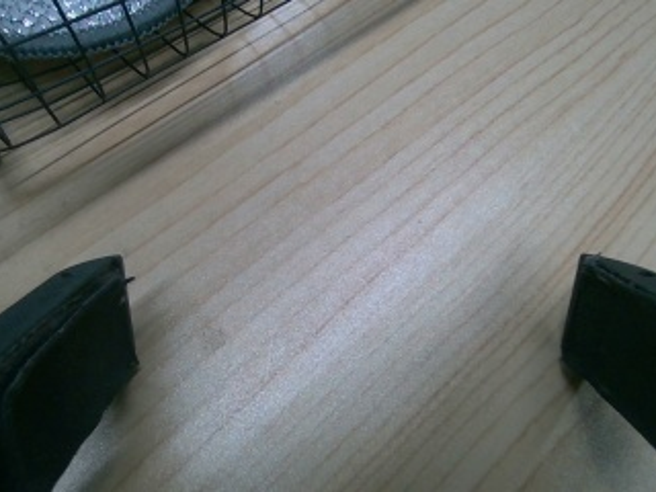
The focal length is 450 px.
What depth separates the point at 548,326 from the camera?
4.16 inches

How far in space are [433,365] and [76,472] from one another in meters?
0.077

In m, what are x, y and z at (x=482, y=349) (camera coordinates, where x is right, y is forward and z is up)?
(0.035, 0.102, -0.023)

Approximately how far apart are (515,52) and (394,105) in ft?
0.150

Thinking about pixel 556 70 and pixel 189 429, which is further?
pixel 556 70

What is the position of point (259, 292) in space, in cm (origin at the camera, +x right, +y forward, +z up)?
(-1.6, 10.5, -1.1)

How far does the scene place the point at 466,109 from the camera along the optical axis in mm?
132

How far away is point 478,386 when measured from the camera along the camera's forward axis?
0.323 ft

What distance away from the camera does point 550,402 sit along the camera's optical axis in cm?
9.8

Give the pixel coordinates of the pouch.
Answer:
[19,15]

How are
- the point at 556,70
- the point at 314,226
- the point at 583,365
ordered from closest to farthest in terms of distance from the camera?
the point at 583,365 < the point at 314,226 < the point at 556,70

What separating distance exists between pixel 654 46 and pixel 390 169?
0.330 feet

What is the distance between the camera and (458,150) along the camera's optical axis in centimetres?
12.6

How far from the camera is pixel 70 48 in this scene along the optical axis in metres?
0.119

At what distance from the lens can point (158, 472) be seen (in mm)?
87

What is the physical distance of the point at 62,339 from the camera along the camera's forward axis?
62mm

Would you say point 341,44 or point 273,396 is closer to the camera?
point 273,396
